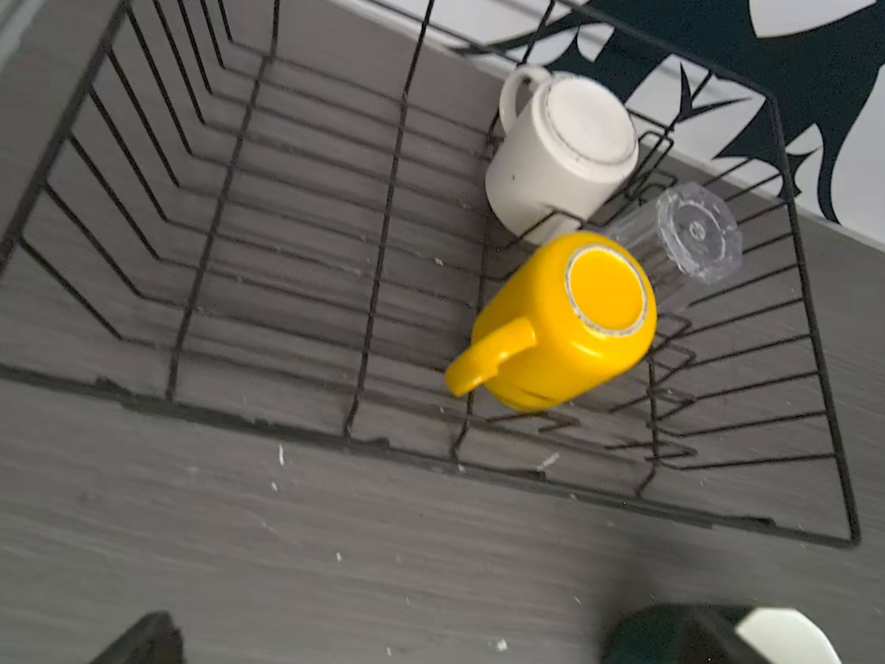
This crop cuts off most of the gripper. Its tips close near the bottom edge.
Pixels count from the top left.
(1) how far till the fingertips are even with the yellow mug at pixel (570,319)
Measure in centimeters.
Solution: around 18.1 cm
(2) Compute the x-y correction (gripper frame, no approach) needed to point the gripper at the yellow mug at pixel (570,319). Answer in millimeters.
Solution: 77 mm to the right, then 20 mm down
